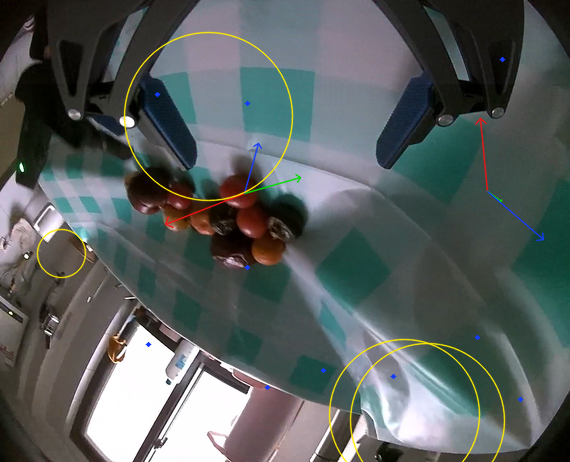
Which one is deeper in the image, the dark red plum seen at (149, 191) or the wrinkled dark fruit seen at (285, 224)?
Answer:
dark red plum
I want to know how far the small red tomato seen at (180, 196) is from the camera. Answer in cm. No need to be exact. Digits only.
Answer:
26
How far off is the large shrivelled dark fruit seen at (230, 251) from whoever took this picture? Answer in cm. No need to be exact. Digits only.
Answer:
24
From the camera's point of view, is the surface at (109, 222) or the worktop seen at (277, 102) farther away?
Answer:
surface at (109, 222)
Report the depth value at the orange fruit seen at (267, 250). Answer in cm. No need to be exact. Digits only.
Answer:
24
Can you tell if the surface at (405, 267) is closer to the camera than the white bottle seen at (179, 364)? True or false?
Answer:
True
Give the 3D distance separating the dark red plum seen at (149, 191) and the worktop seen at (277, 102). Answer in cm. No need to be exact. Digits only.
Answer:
21
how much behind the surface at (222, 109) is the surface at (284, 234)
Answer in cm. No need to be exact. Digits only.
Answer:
6
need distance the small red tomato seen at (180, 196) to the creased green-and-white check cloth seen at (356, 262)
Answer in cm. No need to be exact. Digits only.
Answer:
22
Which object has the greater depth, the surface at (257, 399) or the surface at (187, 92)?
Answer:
surface at (257, 399)
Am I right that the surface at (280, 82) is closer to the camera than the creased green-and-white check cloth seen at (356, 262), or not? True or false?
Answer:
True
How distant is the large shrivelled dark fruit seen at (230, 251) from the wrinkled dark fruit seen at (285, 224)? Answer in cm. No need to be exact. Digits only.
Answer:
8
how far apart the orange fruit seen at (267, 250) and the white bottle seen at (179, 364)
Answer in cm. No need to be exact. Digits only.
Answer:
91
